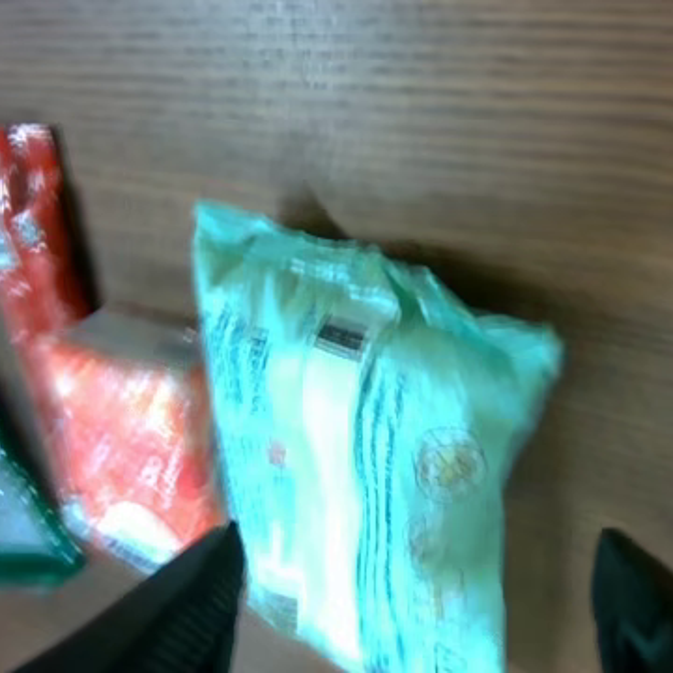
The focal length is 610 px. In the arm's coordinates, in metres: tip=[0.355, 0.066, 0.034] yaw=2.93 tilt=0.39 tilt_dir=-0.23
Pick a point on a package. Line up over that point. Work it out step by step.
Package: pixel (378, 389)
Going straight down, the gripper lands at: (447, 501)
Error right in the image ≈ -0.014 m
Error up in the image ≈ 0.018 m
Image right, in the arm's axes = (cos(yaw), sin(yaw)) = (cos(2.93), sin(2.93)) = (-0.978, 0.210)
Image up, in the arm's axes = (-sin(yaw), cos(yaw)) = (-0.210, -0.978)
Move = error right × image right + error up × image up = -0.014 × (-0.978, 0.210) + 0.018 × (-0.210, -0.978) = (0.010, -0.021) m
Goal = tip + move = (0.355, 0.066) + (0.010, -0.021) = (0.365, 0.045) m
Distance to move = √(0.010² + (-0.021)²) = 0.023 m
Already lined up (within 0.02 m)? 0.023 ≥ 0.02, so no
